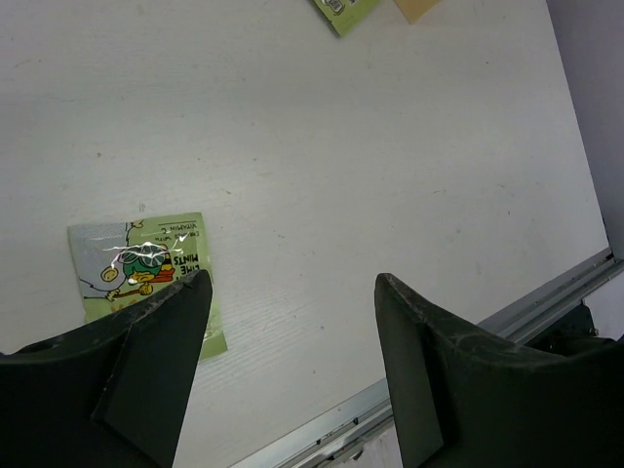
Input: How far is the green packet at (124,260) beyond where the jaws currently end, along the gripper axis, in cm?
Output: 6.9
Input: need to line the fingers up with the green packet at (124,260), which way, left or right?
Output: left
